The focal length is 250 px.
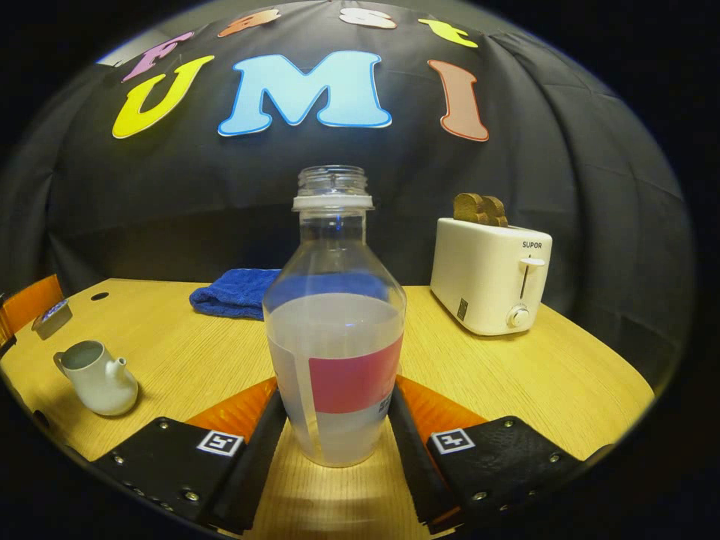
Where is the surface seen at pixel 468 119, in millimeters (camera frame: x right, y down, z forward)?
(271, -406, 416)

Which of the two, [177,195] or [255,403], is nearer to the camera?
[255,403]

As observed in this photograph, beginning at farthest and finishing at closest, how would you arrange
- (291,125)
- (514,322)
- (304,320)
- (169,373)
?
(291,125), (514,322), (169,373), (304,320)

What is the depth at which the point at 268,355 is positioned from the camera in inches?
9.48

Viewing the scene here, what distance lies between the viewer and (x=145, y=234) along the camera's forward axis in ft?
1.276

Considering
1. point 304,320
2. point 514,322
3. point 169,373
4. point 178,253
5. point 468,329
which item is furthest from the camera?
point 178,253

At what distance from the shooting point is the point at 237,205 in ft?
1.335

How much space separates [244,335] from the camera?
0.906 ft

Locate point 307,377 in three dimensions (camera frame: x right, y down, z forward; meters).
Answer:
(-0.018, 0.044, 0.076)

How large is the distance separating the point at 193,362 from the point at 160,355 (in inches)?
2.13

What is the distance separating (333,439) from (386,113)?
1.818ft

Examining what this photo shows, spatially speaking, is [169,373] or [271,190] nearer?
[169,373]

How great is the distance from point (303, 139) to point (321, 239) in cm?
41.4

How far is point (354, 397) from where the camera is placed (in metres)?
0.080

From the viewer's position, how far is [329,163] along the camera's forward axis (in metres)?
0.408

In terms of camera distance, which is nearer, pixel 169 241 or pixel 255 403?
pixel 255 403

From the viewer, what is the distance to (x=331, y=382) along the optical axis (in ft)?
0.248

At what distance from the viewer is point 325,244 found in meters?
0.085

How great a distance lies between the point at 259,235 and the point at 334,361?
1.386 feet

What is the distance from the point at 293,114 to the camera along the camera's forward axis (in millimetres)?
362

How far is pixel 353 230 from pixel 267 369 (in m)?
0.207

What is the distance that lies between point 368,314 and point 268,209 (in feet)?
1.353

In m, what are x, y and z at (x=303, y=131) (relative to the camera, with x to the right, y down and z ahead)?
(-0.101, -0.304, 0.378)
